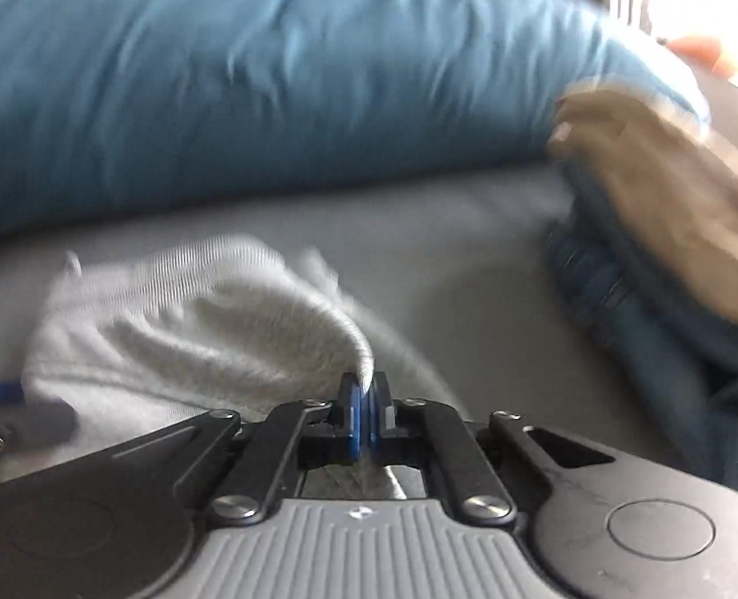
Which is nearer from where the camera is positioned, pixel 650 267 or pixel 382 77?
pixel 650 267

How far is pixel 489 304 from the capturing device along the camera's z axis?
303 mm

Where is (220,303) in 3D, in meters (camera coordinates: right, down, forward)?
(-0.063, 0.002, 0.175)

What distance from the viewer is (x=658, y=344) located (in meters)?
0.206

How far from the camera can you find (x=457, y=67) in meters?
0.340

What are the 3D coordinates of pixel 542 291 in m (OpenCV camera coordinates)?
(0.136, -0.006, 0.315)

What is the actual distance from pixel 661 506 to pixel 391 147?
321mm

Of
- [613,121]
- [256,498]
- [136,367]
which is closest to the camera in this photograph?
[256,498]

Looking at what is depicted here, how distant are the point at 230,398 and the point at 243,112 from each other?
0.225m

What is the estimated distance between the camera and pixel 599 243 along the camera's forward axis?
26.9 centimetres

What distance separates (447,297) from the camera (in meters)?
0.305

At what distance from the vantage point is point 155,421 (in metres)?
0.157

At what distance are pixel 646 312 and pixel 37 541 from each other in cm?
27.8

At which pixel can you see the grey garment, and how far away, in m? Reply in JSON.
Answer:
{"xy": [193, 319], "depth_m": 0.176}

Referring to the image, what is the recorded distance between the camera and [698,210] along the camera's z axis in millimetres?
197

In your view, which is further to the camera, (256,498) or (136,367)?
(136,367)

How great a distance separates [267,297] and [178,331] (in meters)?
0.044

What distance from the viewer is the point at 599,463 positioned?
0.069 metres
